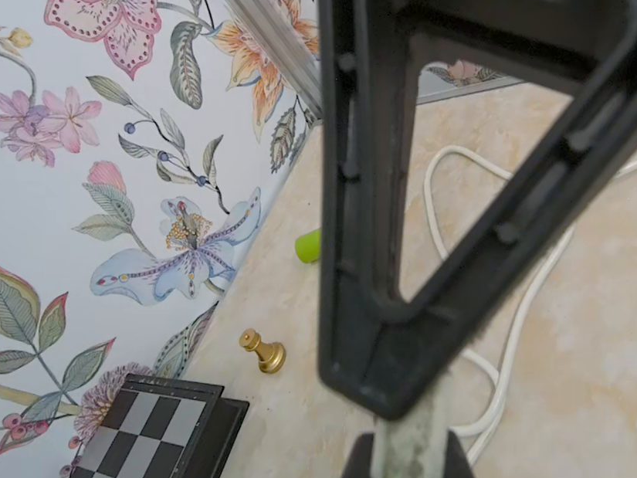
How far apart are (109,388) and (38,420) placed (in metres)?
0.065

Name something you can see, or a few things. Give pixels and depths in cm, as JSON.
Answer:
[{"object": "flat whitish plug", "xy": [407, 469], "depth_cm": 7.9}]

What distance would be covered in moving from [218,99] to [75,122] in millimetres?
182

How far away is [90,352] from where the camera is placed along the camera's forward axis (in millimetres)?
599

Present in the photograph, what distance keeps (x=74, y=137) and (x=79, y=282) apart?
0.140m

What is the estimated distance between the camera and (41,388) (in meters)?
0.566

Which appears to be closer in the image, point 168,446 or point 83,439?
point 168,446

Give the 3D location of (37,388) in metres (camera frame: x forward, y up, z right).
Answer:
(0.563, -0.125, -0.255)

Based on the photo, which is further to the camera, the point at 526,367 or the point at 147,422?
the point at 147,422

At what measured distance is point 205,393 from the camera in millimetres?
528

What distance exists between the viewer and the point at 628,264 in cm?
36.8

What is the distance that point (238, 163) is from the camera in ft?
2.404

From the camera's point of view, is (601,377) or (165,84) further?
(165,84)

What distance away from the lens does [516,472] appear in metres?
0.347

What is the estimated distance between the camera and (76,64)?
587 mm

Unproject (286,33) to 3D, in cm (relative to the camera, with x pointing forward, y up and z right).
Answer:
(75.2, 28.4, -4.3)

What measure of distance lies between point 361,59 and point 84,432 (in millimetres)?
606

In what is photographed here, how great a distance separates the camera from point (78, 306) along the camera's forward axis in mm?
590
